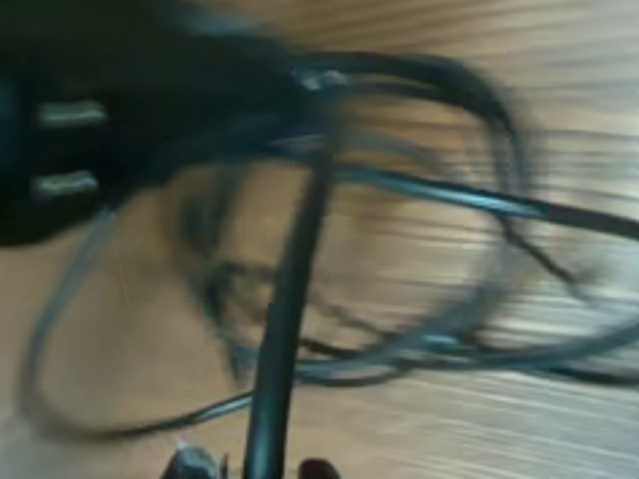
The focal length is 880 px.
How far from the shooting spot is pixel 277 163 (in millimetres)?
395

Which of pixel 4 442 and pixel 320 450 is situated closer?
pixel 320 450

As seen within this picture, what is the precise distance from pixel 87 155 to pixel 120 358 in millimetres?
278

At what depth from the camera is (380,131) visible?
0.378 meters

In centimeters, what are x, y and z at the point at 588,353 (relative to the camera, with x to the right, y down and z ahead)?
(10.3, 4.3, 34.4)

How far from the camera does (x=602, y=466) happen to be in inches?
13.57

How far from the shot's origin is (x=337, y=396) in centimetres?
39.6

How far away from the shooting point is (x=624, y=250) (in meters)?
0.335

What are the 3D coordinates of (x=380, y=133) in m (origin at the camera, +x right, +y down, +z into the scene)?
(0.026, -0.046, 0.378)

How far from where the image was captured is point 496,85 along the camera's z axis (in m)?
0.353

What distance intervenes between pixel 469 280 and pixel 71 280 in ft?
0.716

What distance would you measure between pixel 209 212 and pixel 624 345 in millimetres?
193

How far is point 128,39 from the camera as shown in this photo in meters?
0.184

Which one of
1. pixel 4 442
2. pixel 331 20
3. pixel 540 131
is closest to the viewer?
pixel 540 131

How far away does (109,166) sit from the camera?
0.198m

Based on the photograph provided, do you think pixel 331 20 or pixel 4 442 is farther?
pixel 4 442

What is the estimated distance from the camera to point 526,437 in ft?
1.172

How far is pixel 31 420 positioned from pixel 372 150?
252mm

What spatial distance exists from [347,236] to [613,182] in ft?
0.373

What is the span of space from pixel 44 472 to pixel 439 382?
0.239m

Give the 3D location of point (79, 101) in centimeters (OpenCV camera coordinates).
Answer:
(-5.0, -2.9, 18.0)

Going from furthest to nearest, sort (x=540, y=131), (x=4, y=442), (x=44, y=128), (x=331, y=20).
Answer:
(x=4, y=442) > (x=331, y=20) > (x=540, y=131) > (x=44, y=128)

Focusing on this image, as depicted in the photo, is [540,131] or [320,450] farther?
[320,450]
